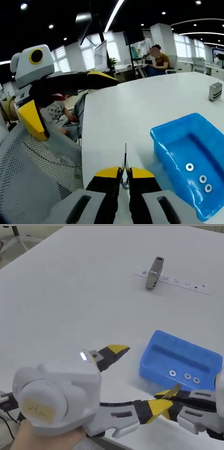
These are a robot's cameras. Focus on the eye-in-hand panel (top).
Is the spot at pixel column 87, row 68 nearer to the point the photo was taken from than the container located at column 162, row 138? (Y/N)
N
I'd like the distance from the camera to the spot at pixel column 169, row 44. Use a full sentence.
The depth of the spot at pixel column 169, row 44 is 2.51 m.
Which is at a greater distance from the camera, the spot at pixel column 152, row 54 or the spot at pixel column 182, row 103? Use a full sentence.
Measured from the camera, the farther of the spot at pixel column 152, row 54 and the spot at pixel column 182, row 103 is the spot at pixel column 152, row 54.
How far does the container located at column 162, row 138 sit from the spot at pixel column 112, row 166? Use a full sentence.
The distance from the spot at pixel column 112, row 166 to the container located at column 162, row 138 is 0.11 m.
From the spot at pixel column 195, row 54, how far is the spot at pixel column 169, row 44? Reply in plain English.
Straight-line distance, the spot at pixel column 195, row 54 to the spot at pixel column 169, row 44: 2.74 m.
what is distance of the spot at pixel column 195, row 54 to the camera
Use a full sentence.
The distance between the lens and the spot at pixel column 195, row 54 is 3.32 m.
